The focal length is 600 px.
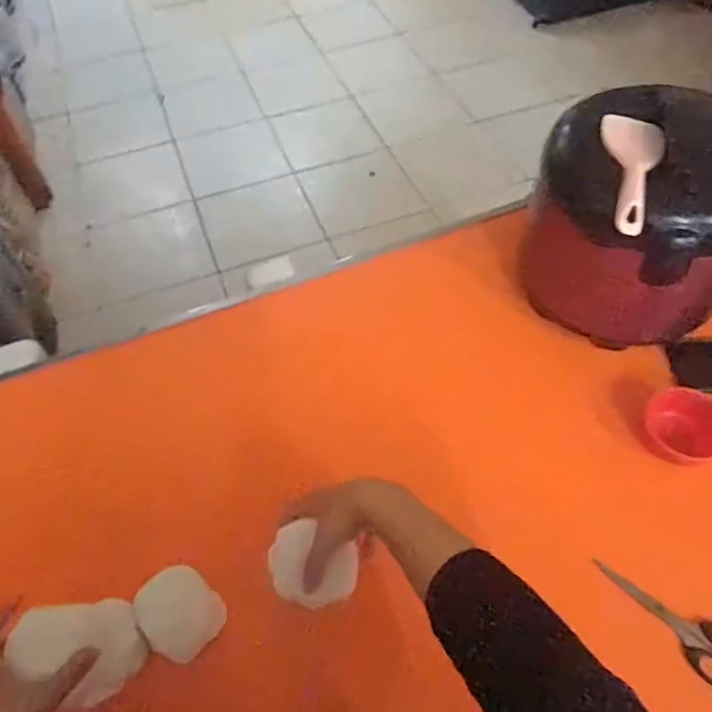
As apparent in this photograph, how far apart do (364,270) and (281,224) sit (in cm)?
144.7

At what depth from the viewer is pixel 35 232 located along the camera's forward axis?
2222mm

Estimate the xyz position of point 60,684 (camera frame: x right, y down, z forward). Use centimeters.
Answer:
(-25.2, 28.0, 52.0)

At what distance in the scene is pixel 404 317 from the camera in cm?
90.6

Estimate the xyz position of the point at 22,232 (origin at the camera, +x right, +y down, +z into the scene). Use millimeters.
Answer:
(-1201, -447, 2146)

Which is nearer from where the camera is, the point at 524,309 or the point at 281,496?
the point at 524,309

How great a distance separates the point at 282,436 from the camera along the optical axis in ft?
3.148

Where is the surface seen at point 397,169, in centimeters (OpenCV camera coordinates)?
(16.4, -73.0, 233.6)

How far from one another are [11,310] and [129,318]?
586 millimetres

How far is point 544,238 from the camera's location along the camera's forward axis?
0.789 meters

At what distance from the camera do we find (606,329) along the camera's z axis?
803mm

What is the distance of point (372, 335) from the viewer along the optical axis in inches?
36.45

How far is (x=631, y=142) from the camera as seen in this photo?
25.57 inches

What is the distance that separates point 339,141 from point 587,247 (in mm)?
1967

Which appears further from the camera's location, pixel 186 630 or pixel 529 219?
pixel 529 219

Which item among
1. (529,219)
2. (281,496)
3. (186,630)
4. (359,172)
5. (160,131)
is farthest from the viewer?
(160,131)

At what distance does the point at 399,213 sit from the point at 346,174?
278 millimetres

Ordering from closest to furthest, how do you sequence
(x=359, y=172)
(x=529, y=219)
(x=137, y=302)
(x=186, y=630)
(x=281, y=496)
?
(x=186, y=630) → (x=529, y=219) → (x=281, y=496) → (x=137, y=302) → (x=359, y=172)

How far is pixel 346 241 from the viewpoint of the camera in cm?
222.2

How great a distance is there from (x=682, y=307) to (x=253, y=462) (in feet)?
2.118

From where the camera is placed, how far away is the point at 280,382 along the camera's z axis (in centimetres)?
94.7

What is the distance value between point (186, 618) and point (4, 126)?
196.7cm

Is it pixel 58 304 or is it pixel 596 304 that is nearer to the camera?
pixel 596 304
